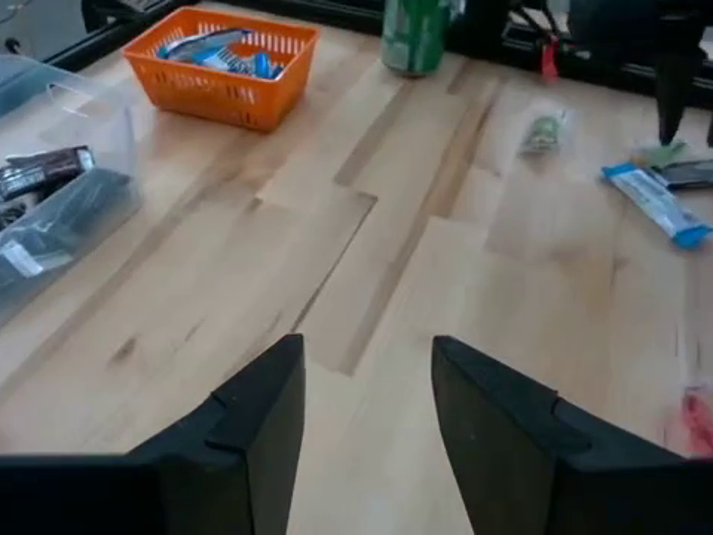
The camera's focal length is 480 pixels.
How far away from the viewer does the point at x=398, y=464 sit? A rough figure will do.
24 centimeters.

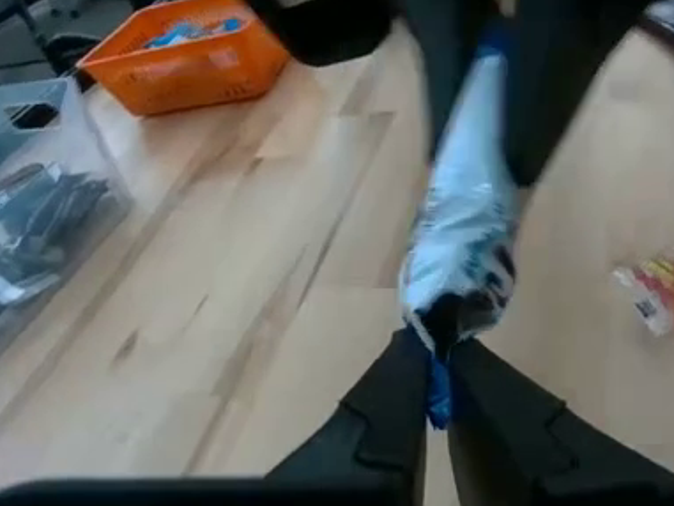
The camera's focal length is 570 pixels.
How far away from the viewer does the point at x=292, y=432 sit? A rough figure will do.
22 centimeters.

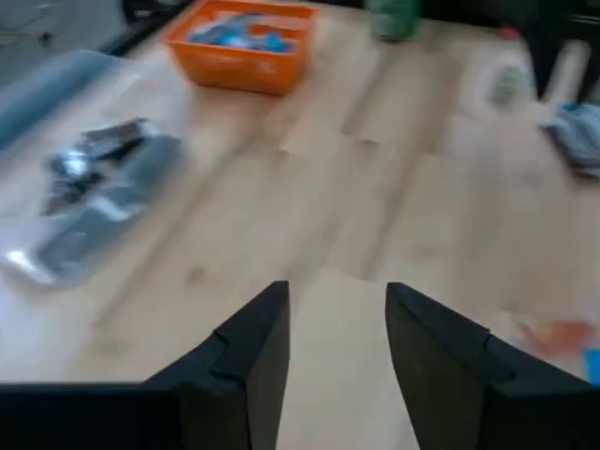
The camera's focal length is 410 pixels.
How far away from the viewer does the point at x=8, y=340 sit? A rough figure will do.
28 centimeters.

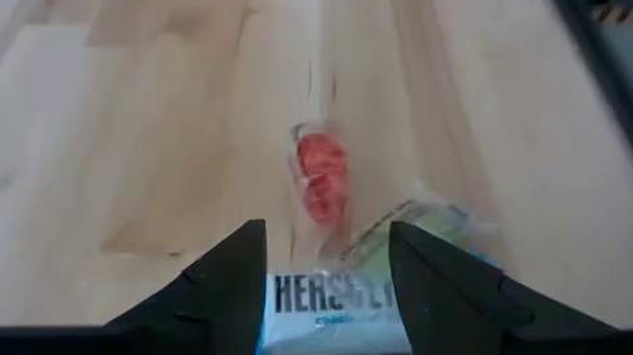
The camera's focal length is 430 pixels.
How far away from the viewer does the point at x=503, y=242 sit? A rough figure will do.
17 centimeters.

